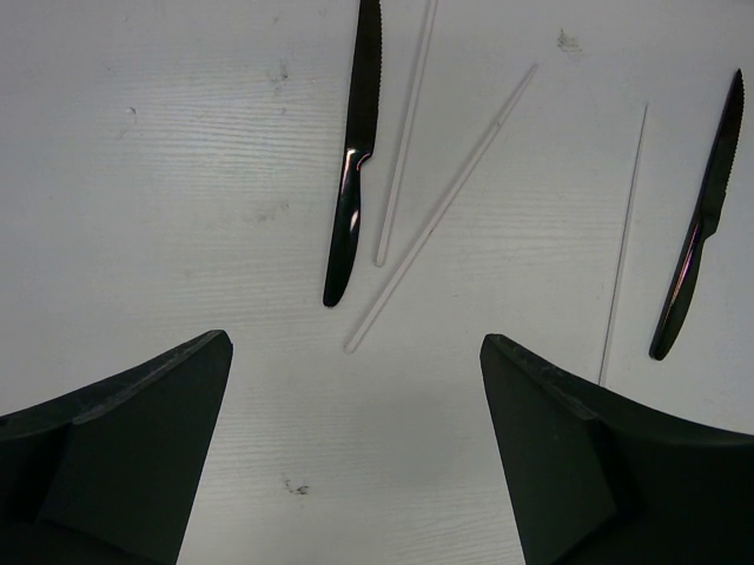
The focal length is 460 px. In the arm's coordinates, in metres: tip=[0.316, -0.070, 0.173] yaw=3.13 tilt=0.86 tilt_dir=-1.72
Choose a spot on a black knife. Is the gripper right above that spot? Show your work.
Black knife: at (352, 178)
Spot straight below the gripper: (328, 307)
Gap right in the image ≈ 0.015 m
Gap up in the image ≈ 0.084 m
Image right, in the arm's axes = (cos(yaw), sin(yaw)) = (cos(3.13), sin(3.13)) = (-1.000, 0.012)
Image up, in the arm's axes = (-sin(yaw), cos(yaw)) = (-0.012, -1.000)
Move = gap right × image right + gap up × image up = 0.015 × (-1.000, 0.012) + 0.084 × (-0.012, -1.000) = (-0.016, -0.084) m
New position = tip + move = (0.316, -0.070) + (-0.016, -0.084) = (0.300, -0.154) m
Length of the move = √((-0.016)² + (-0.084)²) = 0.086 m
Lined up (within 0.02 m)? 0.086 ≥ 0.02, so no
